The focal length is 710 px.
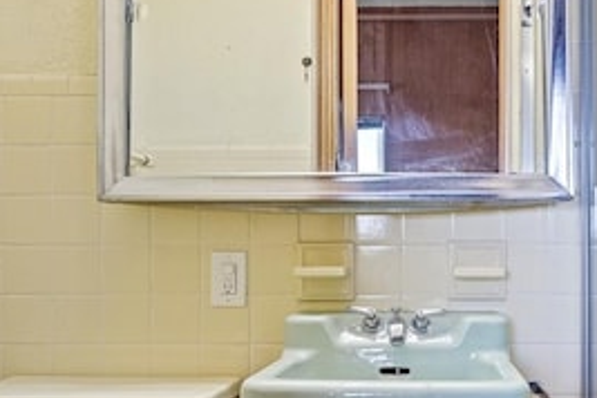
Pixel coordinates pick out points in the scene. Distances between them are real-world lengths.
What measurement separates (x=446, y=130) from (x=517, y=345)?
0.49 m

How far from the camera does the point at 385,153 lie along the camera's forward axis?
149 centimetres

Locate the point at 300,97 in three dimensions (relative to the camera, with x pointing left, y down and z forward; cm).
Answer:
(-1, -21, 155)

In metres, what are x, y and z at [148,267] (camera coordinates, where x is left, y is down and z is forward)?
(0.32, 0.15, 1.63)

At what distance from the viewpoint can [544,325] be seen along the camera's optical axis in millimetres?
1467

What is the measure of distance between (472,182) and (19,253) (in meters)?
1.00

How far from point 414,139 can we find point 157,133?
21.5 inches

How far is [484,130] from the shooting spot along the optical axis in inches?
57.5

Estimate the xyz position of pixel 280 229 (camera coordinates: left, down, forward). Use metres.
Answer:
(0.03, 0.07, 1.59)

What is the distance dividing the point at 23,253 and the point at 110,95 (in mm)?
403

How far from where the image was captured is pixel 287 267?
1584mm

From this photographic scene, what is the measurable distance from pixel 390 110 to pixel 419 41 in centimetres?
16

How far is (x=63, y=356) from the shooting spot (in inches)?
64.8

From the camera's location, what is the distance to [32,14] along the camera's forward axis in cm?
174

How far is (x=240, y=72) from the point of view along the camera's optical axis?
1.59m

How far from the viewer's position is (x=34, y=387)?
1507 mm

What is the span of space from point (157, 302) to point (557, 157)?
92 centimetres

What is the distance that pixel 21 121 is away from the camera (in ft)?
5.62
